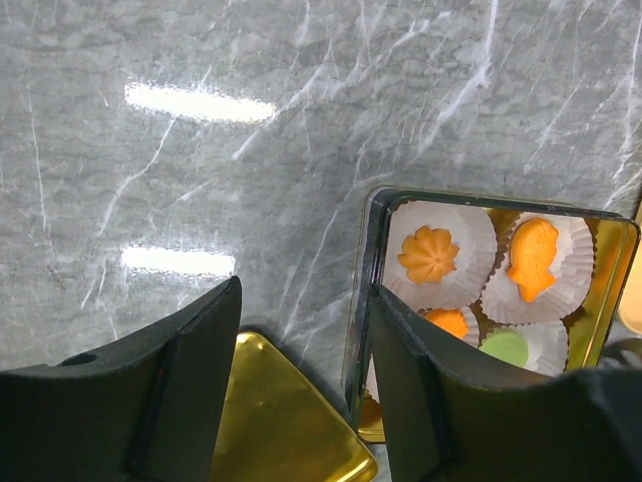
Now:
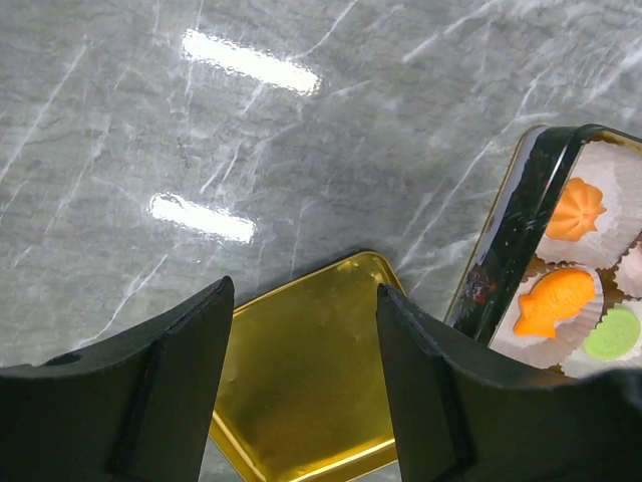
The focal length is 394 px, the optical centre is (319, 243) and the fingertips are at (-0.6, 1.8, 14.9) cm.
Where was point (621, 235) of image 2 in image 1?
[480, 269]
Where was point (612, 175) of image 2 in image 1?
[458, 216]
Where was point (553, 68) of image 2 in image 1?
[375, 135]
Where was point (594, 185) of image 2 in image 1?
[444, 228]
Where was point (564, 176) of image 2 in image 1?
[385, 244]
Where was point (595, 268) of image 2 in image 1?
[464, 304]
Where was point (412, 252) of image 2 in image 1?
[292, 320]
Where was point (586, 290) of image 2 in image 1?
[458, 326]
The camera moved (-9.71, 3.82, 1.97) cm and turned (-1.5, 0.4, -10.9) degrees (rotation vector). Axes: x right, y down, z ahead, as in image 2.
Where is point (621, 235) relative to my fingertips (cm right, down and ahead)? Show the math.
Same point in image 1: (480, 269)
Lens distortion: small
Corrected for the turn = (480, 269) rotated by (1.5, -0.4, 10.9) degrees = (470, 288)
Shift in x = 470 − 621 = -151 px
Pixels from centre = 470 − 319 = 151 px
Depth = (focal length × move right − pixels from centre × move ahead) ÷ shift = (394 × (-9.71) − 151 × 1.97) ÷ (-151) = (-3825.74 − 297.47) ÷ (-151) = -4123.21 ÷ (-151) = 27.3 cm
Right of the camera ≈ 21.2 cm
Down from the camera ≈ -0.6 cm
Offset = (right, down, depth) − fingertips = (21.2, -0.6, 27.3) − (-0.6, 1.8, 14.9) = (21.8, -2.4, 12.4) cm
Between the fingers? no
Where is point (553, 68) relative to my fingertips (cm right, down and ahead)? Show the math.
Same point in image 1: (375, 135)
Lens distortion: small
Corrected for the turn = (375, 135) rotated by (1.5, -0.4, 10.9) degrees = (393, 136)
Shift in x = 393 − 553 = -160 px
Pixels from centre = 393 − 319 = 74 px
Depth = (focal length × move right − pixels from centre × move ahead) ÷ shift = (394 × (-9.71) − 74 × 1.97) ÷ (-160) = (-3825.74 − 145.78) ÷ (-160) = -3971.52 ÷ (-160) = 24.8 cm
Right of the camera ≈ 14.9 cm
Down from the camera ≈ -11.2 cm
Offset = (right, down, depth) − fingertips = (14.9, -11.2, 24.8) − (-0.6, 1.8, 14.9) = (15.5, -13.0, 9.9) cm
Between the fingers? no
